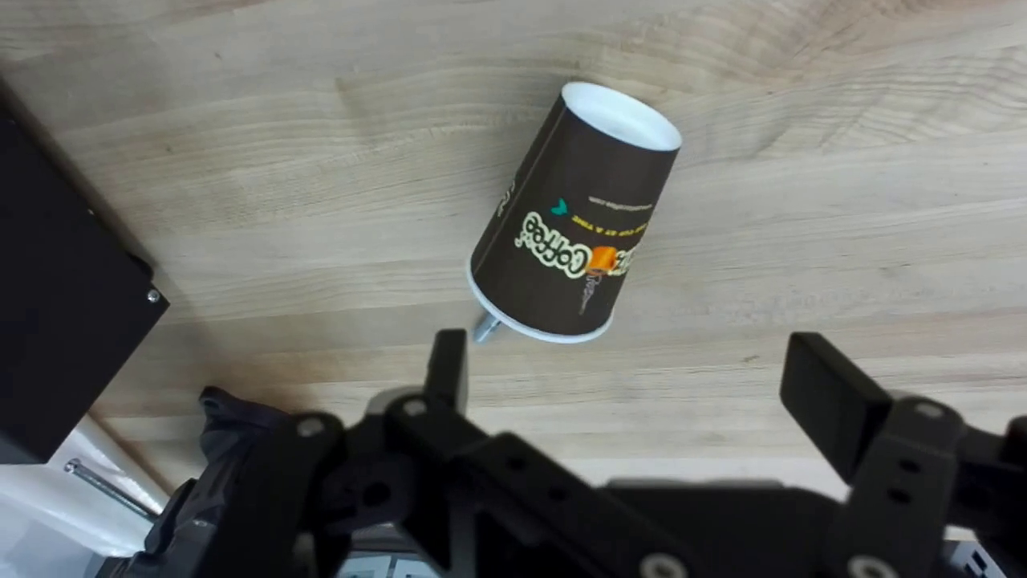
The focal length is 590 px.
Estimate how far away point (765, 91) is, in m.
0.28
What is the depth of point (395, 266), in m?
0.40
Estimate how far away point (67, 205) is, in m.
0.37
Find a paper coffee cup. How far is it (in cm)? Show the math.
Pixel: (562, 238)
Edges: (523, 332), (619, 92)
Apparent size = √((619 − 523)² + (332 − 92)²) = 258 px
Actual size ≈ 12.0 cm
Depth = focal length × actual size / apparent size = 590 × 12.0 / 258 = 27.4 cm
